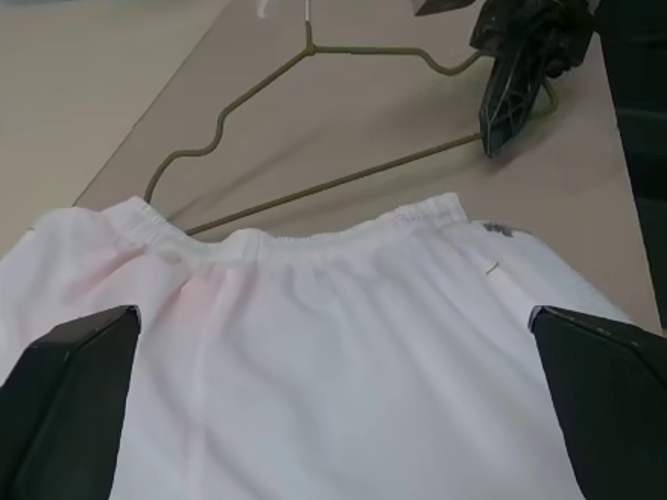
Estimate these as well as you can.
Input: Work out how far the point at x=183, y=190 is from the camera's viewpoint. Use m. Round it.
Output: 0.43
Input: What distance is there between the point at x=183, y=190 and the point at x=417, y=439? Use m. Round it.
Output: 0.26
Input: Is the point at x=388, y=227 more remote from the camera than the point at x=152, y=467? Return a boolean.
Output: True
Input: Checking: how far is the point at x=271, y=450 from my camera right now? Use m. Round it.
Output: 0.26
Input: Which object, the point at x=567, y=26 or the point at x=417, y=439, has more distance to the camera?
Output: point at x=567, y=26
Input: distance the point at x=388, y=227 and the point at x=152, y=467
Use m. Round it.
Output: 0.19
